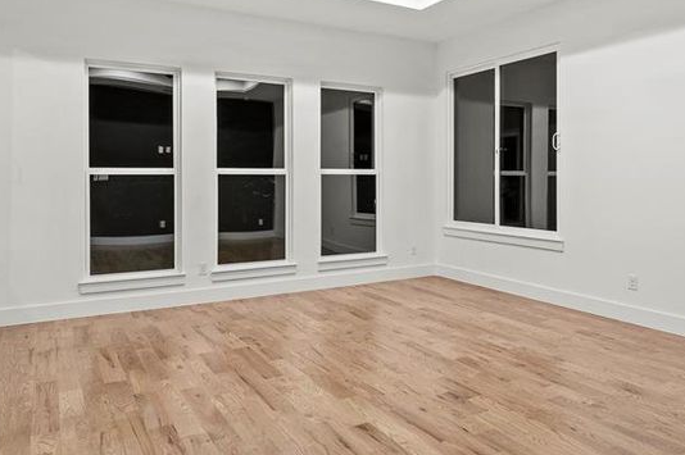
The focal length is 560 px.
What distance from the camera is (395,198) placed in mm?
6540

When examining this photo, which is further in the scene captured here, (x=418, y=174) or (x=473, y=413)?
(x=418, y=174)

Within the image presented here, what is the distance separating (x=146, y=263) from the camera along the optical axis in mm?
5424

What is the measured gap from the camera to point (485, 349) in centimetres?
394

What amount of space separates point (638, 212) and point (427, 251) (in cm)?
270

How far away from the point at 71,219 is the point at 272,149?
6.72 ft

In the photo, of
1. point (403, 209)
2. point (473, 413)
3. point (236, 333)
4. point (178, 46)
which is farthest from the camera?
point (403, 209)

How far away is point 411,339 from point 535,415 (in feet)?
4.70

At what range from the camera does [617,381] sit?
3312 mm

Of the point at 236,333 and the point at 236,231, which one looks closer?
the point at 236,333

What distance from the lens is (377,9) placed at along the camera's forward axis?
5.29 metres

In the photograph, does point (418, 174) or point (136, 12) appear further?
point (418, 174)

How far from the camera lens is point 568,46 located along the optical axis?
4.98 metres

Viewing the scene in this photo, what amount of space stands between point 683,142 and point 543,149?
1.44 m

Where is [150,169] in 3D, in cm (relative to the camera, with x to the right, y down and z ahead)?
(-175, -54, 518)

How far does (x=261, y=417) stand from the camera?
2890 mm

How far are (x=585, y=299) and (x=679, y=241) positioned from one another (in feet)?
3.23

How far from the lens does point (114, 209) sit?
17.2ft

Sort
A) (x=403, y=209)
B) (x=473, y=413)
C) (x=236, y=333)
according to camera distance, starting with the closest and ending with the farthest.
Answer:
(x=473, y=413) → (x=236, y=333) → (x=403, y=209)

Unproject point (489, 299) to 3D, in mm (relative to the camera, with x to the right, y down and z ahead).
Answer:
(1423, 681, 5475)

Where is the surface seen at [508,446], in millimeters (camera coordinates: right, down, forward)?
(735, 959, 2549)

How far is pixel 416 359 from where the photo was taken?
3.74 meters

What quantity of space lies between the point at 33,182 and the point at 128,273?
1.10 meters
